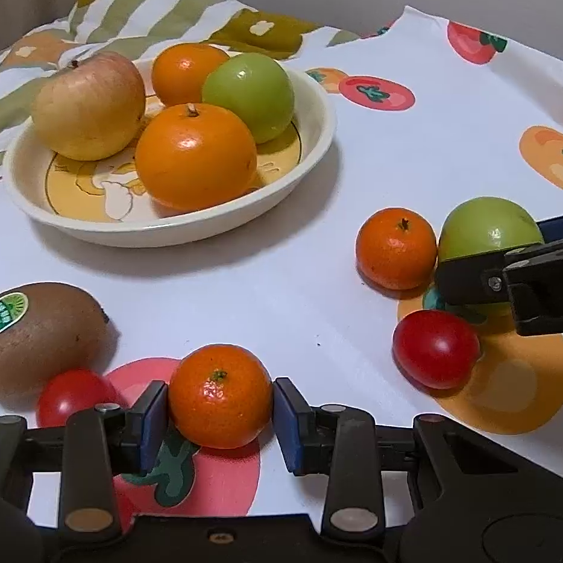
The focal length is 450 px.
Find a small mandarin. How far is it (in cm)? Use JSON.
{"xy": [220, 395], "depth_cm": 13.5}
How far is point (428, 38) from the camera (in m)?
0.37
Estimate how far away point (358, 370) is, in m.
0.18
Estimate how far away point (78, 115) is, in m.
0.23
